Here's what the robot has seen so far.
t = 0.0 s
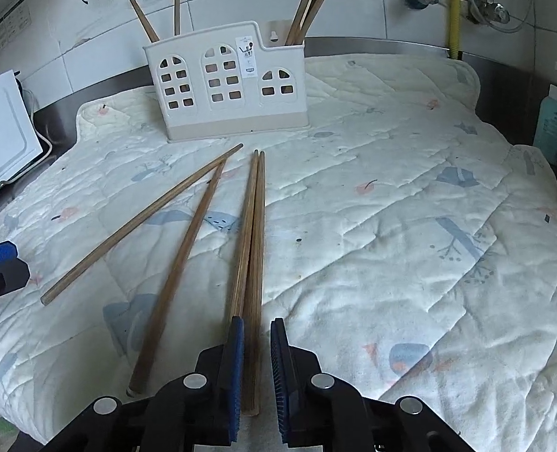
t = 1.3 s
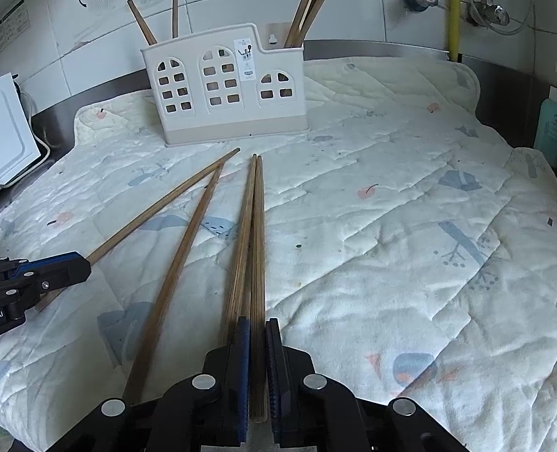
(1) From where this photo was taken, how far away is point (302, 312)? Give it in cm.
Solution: 13.7
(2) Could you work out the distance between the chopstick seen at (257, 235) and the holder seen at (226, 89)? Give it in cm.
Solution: 21.7
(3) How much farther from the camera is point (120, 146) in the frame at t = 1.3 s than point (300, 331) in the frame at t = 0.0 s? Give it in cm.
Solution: 27.4
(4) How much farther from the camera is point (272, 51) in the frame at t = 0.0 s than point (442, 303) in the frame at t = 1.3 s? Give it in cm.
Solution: 15.9
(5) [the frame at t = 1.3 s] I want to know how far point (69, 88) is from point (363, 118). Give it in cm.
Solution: 62.8
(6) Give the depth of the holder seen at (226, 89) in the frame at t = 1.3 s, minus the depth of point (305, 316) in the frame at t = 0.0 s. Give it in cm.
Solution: 17.5
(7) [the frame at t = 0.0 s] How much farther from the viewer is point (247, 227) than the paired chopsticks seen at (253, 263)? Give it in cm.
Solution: 2.8
